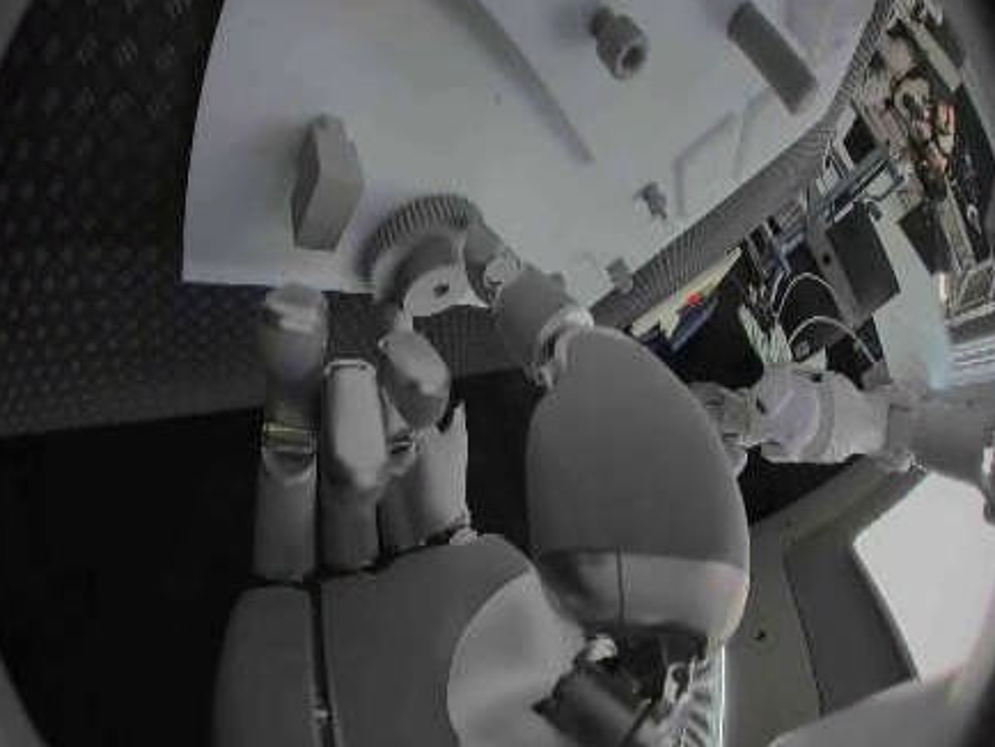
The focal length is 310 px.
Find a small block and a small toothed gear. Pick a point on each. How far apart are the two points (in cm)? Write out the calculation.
Small block: at (326, 177), depth ≈ 6.0 cm
Small toothed gear: at (420, 241), depth ≈ 11.7 cm
Gap in the image plane ≈ 1.3 cm
Depth gap = 11.7 - 6.0 = 5.7 cm
Total distance = sqrt(gap in the image plane^2 + depth gap^2) = sqrt(1.3^2 + 5.7^2) = 5.8 cm
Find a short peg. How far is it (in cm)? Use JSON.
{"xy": [617, 40], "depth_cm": 5.7}
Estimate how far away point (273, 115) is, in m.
0.06
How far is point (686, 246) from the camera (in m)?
0.35
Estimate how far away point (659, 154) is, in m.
0.15
